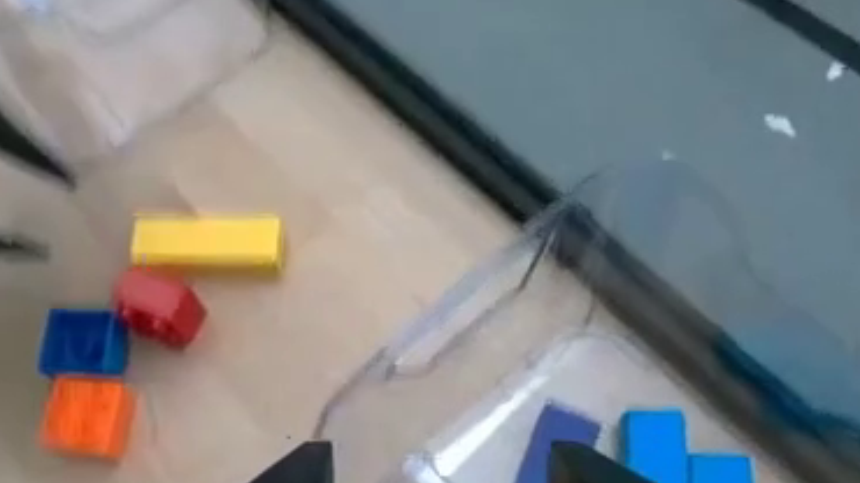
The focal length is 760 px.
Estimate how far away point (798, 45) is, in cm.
143.2
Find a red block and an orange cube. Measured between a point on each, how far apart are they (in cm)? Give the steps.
Red block: at (156, 303), depth ~ 33.7 cm
Orange cube: at (94, 405), depth ~ 33.0 cm
Difference across the image ~ 5.2 cm
Depth difference = 33.7 - 33.0 = 0.7 cm
Total distance = sqrt(difference across the image**2 + depth difference**2) = sqrt(5.2**2 + 0.7**2) = 5.2 cm
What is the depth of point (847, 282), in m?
1.24
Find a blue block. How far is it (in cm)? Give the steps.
Location: (82, 349)
Edges: (43, 342), (126, 342)
Size in the image = 126 - 43 = 83 px
Actual size ~ 3.8 cm
Depth = focal length * actual size / size in the image = 760 * 3.8 / 83 = 34.8 cm
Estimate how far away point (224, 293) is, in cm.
36.8
